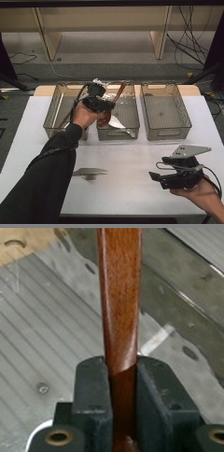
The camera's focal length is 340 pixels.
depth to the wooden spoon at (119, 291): 0.089 m
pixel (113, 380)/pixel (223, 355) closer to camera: Pixel (113, 380)
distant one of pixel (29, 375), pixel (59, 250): Pixel (59, 250)
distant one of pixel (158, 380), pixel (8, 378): Pixel (8, 378)
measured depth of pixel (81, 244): 0.240 m
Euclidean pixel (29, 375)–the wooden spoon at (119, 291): 0.155 m
